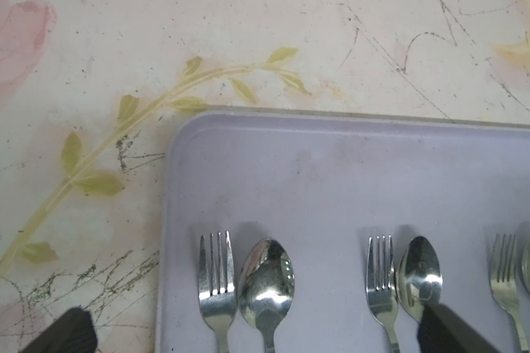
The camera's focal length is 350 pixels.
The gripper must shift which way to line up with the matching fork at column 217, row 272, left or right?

left

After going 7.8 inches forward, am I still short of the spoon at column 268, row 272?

no

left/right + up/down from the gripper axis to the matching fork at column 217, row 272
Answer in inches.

1.0 inches left, 3.5 inches down

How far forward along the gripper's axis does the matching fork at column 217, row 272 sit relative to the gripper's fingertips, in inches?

about 3.9 inches

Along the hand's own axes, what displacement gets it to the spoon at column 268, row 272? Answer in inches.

0.2 inches right, 3.2 inches down, 3.6 inches forward

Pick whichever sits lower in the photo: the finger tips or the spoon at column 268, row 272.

the finger tips

